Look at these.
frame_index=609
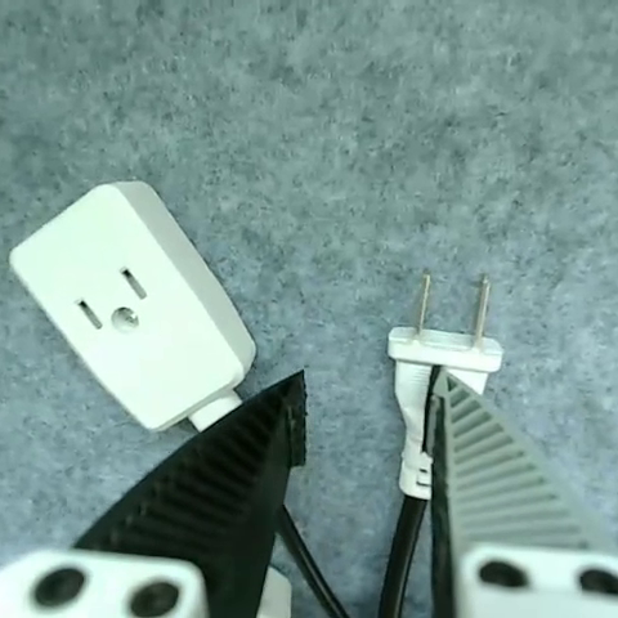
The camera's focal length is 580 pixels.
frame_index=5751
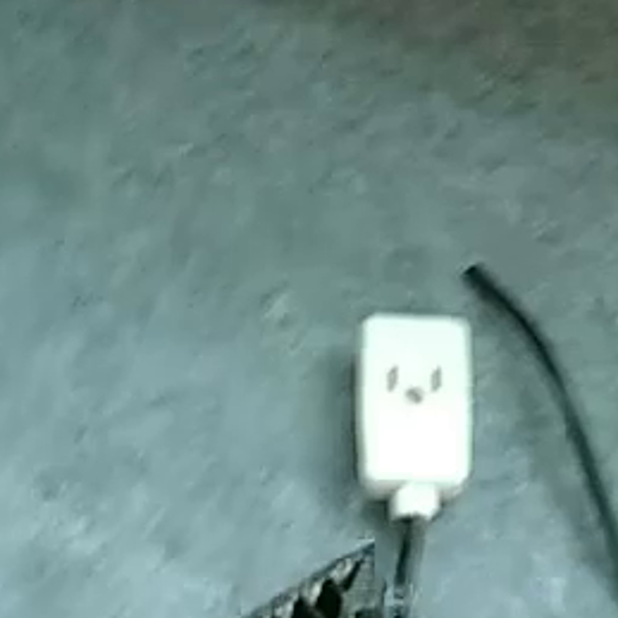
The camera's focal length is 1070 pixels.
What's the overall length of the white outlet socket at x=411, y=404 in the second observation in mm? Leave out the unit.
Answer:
53
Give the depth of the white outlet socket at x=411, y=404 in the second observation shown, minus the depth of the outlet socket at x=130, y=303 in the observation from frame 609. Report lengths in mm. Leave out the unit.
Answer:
164
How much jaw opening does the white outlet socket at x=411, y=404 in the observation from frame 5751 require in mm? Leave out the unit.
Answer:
30
